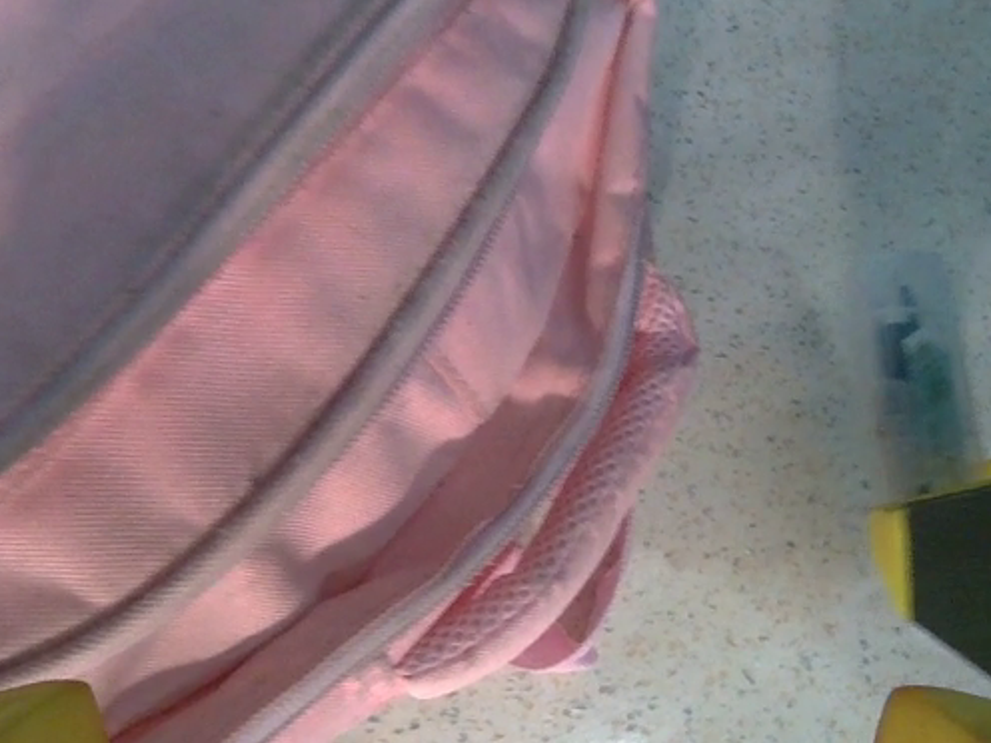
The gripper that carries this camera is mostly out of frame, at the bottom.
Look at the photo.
Horizontal alignment with the backpack @ <236, 344> requires moving which way, left or right?
Answer: left
how far in front of the tool tip is the backpack @ <236, 344>, along the approach
Answer: roughly 5.7 centimeters
The backpack @ <236, 344>: how far above or below the gripper axis, as the wrist camera sees it?
Answer: up 2.8 centimeters
